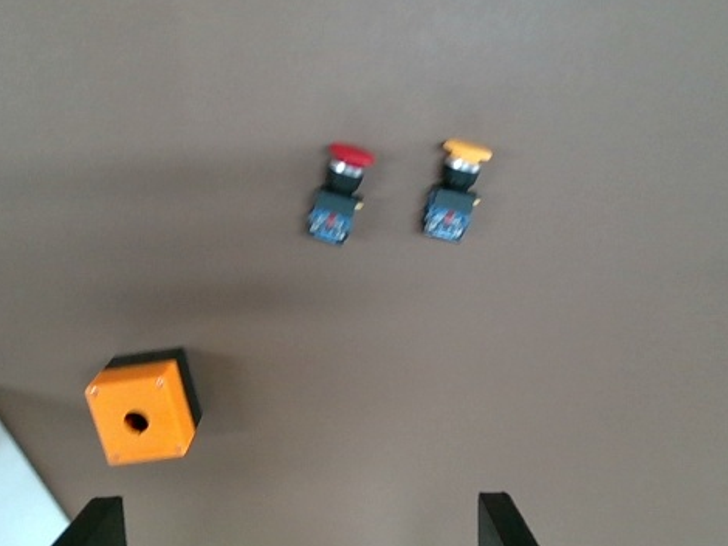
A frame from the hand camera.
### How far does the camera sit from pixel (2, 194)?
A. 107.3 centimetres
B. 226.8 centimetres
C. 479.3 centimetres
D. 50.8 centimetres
D

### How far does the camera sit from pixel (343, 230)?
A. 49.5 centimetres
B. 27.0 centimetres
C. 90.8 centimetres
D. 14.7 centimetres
A

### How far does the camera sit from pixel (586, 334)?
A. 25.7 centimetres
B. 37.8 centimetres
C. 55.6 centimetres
C

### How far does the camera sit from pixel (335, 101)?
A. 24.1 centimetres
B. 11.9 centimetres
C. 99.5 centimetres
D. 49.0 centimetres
D

